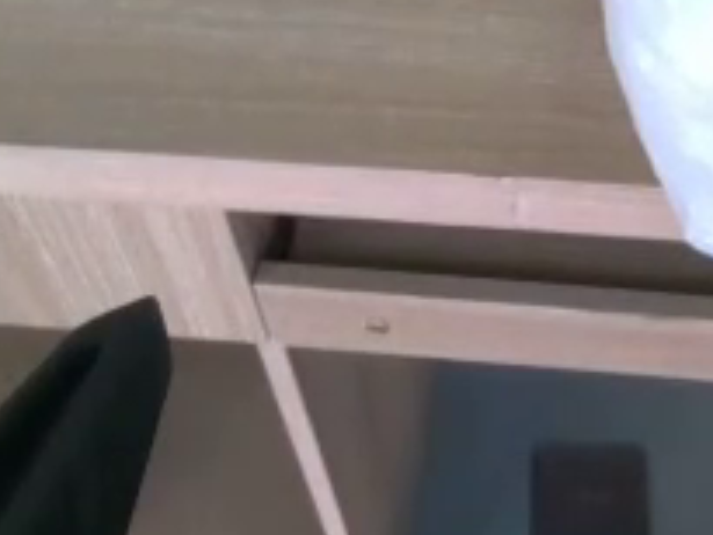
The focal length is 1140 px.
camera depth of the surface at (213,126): 43.3cm
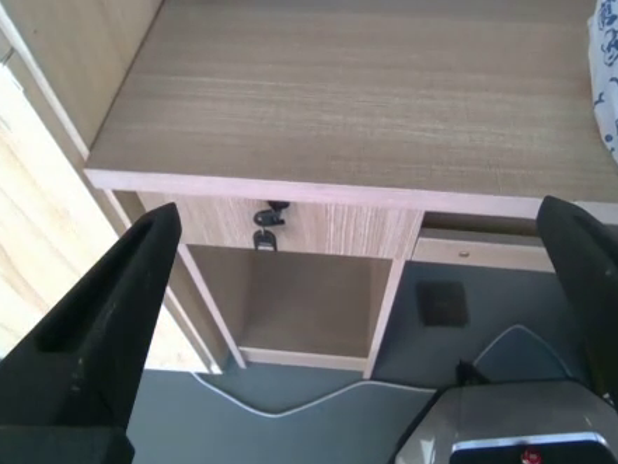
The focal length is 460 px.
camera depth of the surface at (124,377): 9.5cm
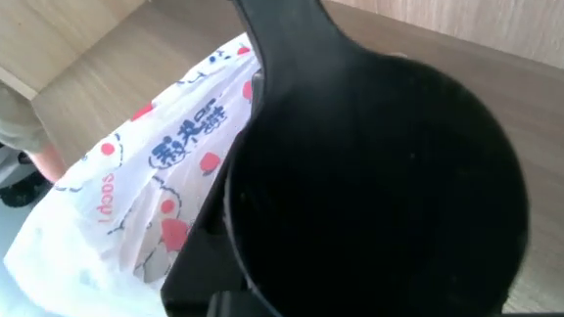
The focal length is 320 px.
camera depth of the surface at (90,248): 33.0cm
